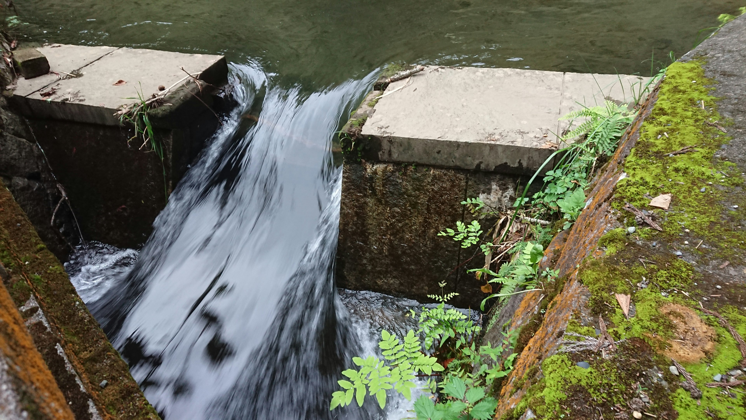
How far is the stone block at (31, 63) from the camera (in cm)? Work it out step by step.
Opposite edges: (17, 67), (46, 58)
Actual span ≈ 29.0 cm
Span in pixels = √((46 - 17)² + (67 - 58)²) = 30 px
Focal length ≈ 420 px
Distance = focal length × actual span / span in pixels = 420 × 29.0 / 30 = 406.0 cm
